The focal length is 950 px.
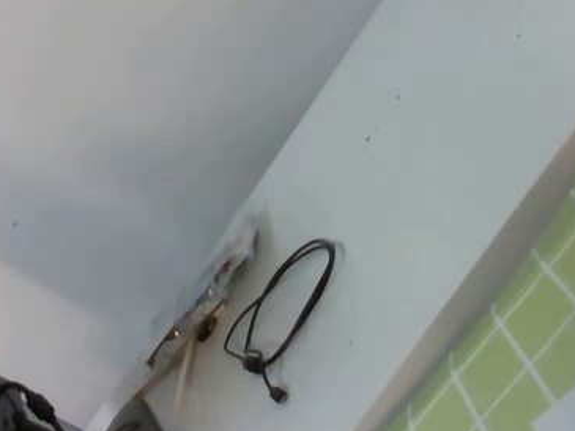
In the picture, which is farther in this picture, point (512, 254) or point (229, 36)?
point (229, 36)

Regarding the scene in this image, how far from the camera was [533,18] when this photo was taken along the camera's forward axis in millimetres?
750

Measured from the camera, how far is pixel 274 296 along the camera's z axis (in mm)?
899

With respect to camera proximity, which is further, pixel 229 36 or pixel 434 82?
pixel 229 36

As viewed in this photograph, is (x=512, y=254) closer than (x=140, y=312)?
Yes

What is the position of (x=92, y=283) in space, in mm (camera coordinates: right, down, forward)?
(-337, 120, 1682)

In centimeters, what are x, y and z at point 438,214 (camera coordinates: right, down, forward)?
(10.9, -0.1, 68.8)

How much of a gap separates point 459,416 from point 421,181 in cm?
28.4

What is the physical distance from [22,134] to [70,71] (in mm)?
131

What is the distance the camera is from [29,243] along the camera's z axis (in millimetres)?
1645

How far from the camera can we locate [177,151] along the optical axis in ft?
5.224

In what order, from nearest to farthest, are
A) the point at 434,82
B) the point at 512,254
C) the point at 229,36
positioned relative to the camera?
the point at 512,254 < the point at 434,82 < the point at 229,36

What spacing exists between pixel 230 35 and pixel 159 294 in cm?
47.5

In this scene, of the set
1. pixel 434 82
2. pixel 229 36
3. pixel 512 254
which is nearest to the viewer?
pixel 512 254

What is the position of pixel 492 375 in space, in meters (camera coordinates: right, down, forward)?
(0.109, 0.085, 0.500)

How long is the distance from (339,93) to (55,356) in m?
0.877

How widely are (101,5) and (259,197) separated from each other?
0.507 metres

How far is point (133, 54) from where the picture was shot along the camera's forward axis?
1525 mm

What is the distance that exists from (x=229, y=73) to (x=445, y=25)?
0.662 metres

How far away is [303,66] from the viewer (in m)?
1.536

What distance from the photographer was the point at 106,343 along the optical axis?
173.1 cm

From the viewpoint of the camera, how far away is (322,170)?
3.276 ft

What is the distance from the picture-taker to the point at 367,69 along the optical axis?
1070mm
